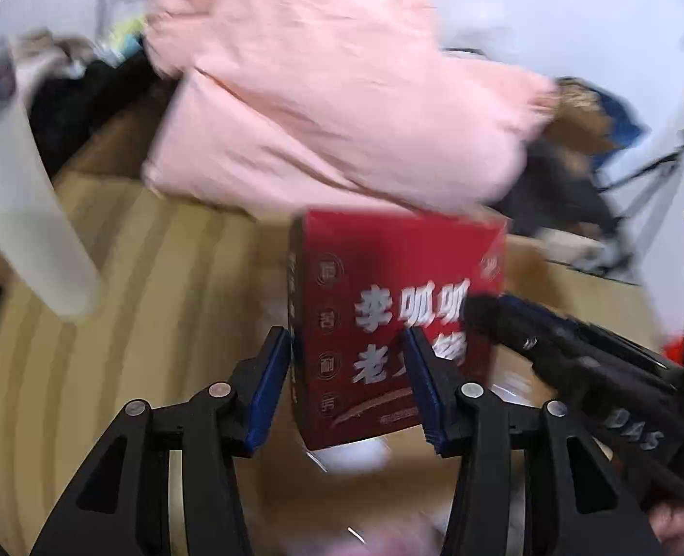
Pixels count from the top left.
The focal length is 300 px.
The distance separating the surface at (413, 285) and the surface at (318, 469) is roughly 15.5 centimetres.
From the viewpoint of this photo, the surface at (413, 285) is 11.7 centimetres away.
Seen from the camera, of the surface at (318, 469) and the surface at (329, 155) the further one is the surface at (329, 155).
